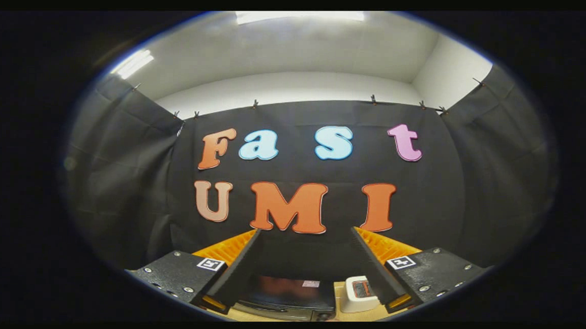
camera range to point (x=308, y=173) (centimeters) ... 85.9
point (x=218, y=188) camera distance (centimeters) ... 92.9
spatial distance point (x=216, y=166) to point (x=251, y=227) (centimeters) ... 49.2
